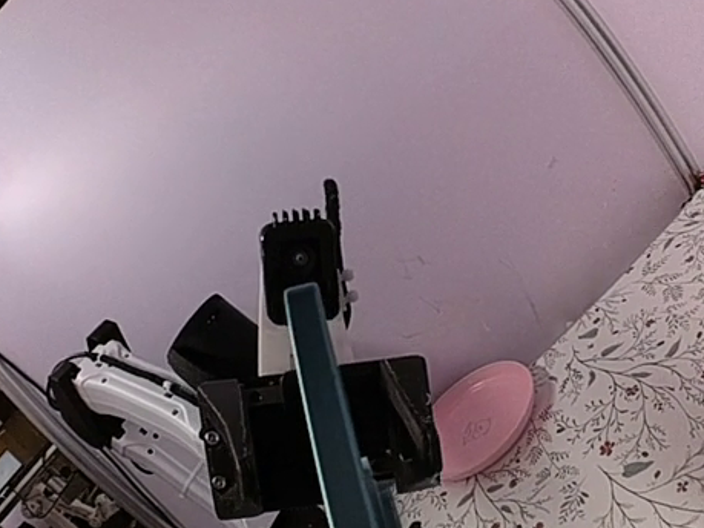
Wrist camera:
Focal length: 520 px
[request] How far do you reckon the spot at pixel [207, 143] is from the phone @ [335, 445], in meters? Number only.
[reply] 0.661
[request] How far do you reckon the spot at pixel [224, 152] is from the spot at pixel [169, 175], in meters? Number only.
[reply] 0.084
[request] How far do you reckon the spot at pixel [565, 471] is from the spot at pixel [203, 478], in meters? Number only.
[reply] 0.376
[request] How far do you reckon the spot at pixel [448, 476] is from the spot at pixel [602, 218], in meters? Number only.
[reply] 0.454
